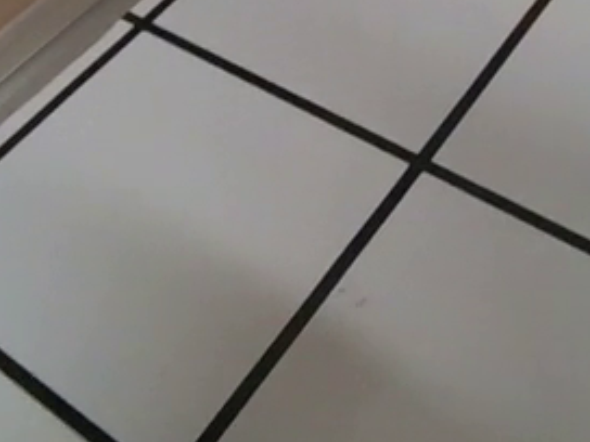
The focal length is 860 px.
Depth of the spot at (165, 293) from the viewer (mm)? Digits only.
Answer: 210
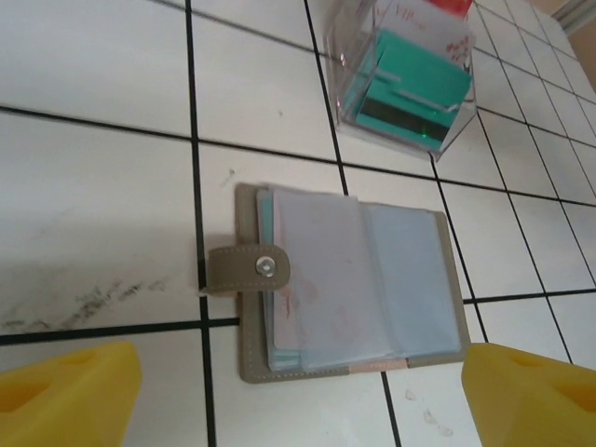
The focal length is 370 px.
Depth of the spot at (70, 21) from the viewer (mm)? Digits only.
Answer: 193
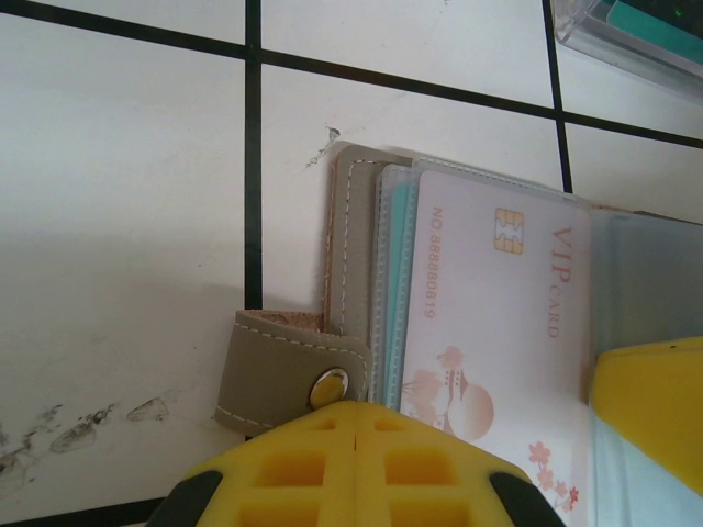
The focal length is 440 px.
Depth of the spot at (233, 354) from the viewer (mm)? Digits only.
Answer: 86
